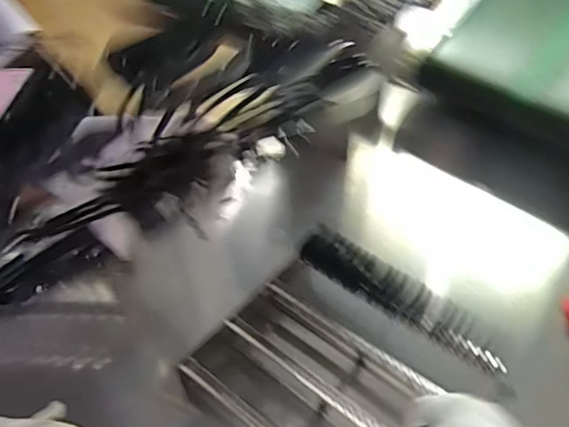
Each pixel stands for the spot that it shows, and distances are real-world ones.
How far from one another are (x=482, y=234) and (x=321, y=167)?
13.51 inches

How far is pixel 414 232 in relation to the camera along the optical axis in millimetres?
1061

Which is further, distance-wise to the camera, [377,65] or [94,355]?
[377,65]

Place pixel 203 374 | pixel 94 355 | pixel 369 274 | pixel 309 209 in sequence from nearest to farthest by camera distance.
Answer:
pixel 203 374
pixel 369 274
pixel 94 355
pixel 309 209

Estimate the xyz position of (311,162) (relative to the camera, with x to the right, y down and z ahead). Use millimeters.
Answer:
(49, -90, 925)

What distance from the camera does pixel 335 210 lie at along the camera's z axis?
3.037 feet

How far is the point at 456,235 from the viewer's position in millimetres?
1017

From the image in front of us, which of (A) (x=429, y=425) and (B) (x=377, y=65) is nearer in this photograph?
(A) (x=429, y=425)

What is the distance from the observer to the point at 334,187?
922mm

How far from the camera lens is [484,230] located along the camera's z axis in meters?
0.965

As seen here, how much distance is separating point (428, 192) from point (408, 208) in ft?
0.202

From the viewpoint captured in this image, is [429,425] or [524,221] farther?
[524,221]

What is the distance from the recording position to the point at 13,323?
0.811m

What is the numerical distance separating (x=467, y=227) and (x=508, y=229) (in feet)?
0.268

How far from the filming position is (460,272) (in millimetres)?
1078

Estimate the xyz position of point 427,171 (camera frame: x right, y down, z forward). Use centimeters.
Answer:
(26.9, -7.8, 95.5)

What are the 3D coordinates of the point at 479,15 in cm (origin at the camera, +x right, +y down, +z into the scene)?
(38.8, -39.3, 100.5)

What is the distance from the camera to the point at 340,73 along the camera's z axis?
38.83 inches

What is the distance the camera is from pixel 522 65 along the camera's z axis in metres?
1.010

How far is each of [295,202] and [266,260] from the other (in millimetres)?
118

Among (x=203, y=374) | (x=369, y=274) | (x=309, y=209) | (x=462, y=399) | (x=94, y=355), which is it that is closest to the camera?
(x=462, y=399)

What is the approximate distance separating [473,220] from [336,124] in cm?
32.8

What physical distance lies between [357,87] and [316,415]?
24.29 inches
